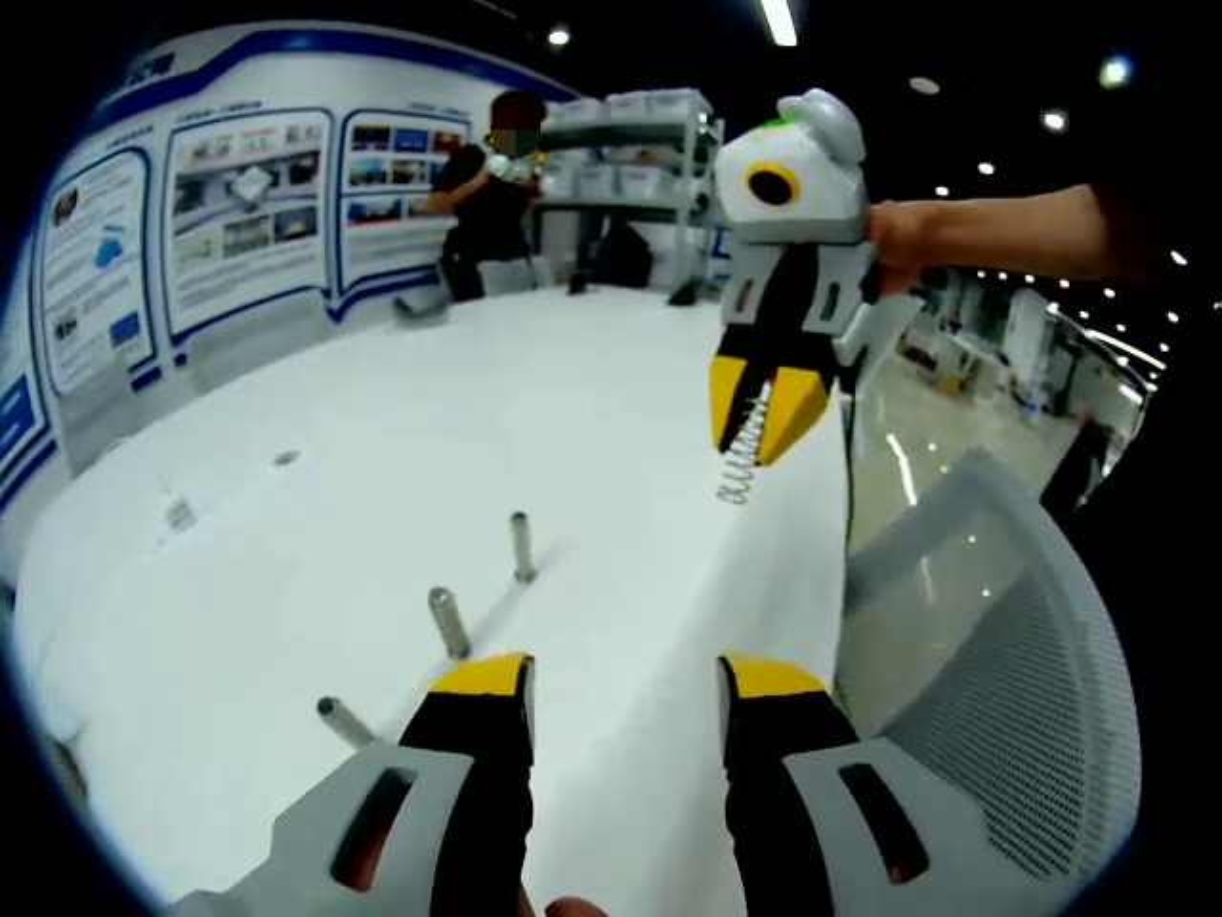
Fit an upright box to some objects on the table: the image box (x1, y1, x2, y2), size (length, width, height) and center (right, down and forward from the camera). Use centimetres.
1. metal cylinder: [428, 586, 472, 661]; [1.4, 1.0, 5.7]; [-9.2, 9.9, 20.8] cm
2. metal cylinder: [510, 512, 537, 583]; [1.2, 0.6, 5.5]; [-6.1, 6.5, 26.9] cm

